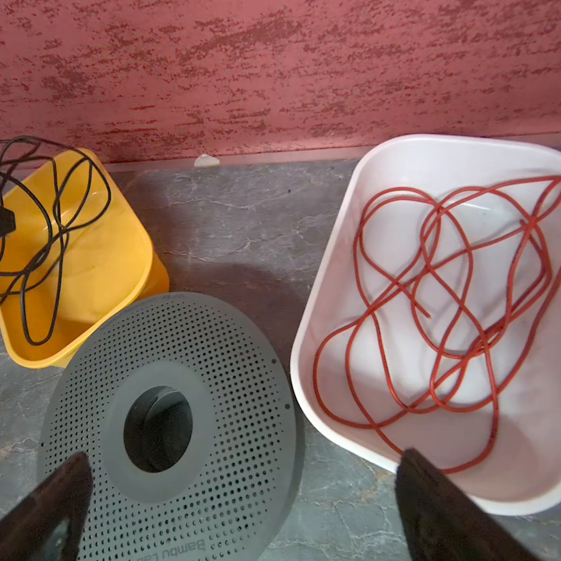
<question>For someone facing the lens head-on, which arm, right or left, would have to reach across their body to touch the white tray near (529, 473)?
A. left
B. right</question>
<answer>B</answer>
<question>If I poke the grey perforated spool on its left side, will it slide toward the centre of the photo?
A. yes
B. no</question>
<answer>A</answer>
